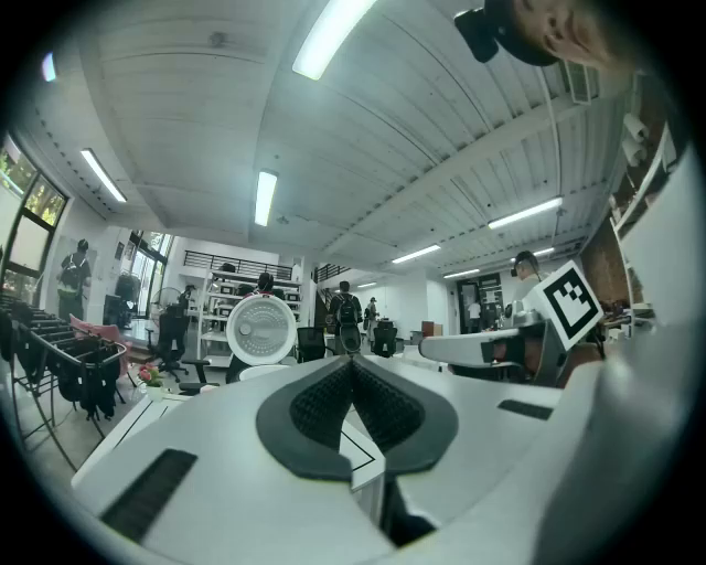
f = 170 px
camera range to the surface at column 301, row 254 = 4.15 m
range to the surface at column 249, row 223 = 2.83 m
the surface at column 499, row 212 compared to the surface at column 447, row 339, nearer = the surface at column 447, row 339
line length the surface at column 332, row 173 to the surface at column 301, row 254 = 2.55 m
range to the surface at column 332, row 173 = 1.93 m
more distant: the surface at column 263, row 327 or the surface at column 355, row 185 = the surface at column 355, row 185
